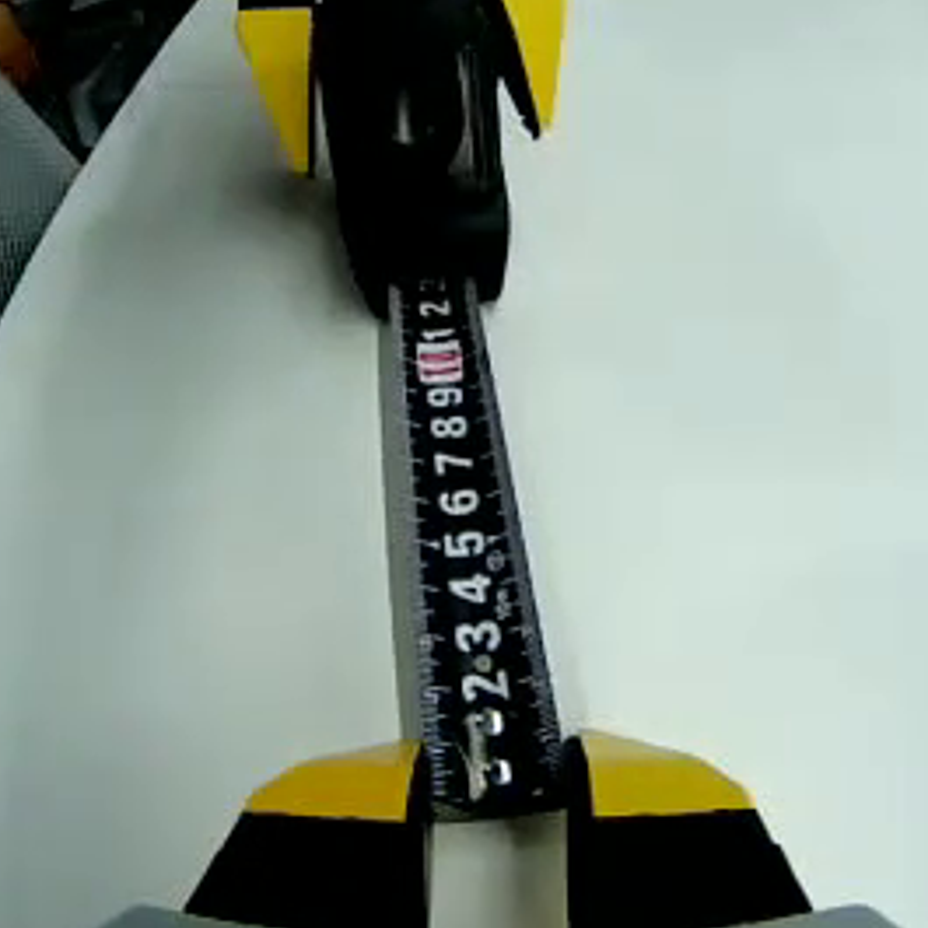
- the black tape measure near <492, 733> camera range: 4.6 inches.
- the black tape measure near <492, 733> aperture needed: 0.9 inches.
